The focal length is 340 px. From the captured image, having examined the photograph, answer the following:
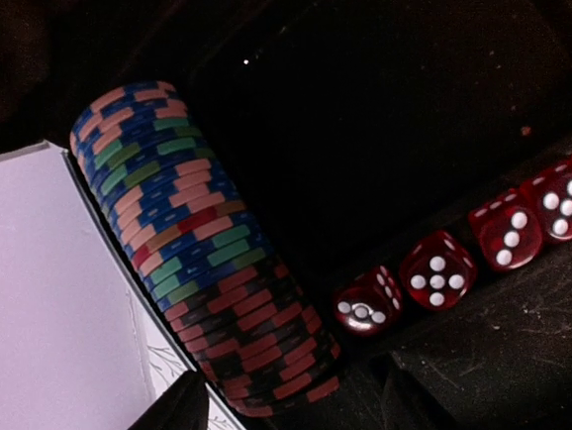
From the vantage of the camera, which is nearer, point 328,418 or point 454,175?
point 454,175

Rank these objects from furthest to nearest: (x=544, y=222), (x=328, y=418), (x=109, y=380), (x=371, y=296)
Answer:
1. (x=109, y=380)
2. (x=328, y=418)
3. (x=371, y=296)
4. (x=544, y=222)

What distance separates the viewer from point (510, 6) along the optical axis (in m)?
0.064

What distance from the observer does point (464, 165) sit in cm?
8.0

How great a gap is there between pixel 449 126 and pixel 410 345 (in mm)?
69

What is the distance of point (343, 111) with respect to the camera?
9.0cm

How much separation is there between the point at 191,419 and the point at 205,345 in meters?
0.023

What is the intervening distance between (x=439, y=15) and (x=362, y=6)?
2.1 centimetres

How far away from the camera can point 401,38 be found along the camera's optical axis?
79mm

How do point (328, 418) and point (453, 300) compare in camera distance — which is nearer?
point (453, 300)

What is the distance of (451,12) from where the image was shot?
0.071 metres

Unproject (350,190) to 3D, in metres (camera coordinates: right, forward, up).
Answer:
(0.018, 0.095, 0.007)

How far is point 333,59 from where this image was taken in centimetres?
8.8

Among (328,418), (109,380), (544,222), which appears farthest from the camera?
(109,380)

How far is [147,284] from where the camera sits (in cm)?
8.7

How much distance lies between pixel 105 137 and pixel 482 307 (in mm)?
118

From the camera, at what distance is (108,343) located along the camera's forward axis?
0.641 feet

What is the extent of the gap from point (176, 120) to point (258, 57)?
1.26 inches

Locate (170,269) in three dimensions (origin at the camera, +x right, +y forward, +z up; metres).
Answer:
(-0.029, 0.082, -0.014)

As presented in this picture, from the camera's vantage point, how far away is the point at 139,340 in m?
0.175

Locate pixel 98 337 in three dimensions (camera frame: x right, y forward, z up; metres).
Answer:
(-0.129, 0.198, -0.083)

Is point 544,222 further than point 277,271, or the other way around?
point 277,271
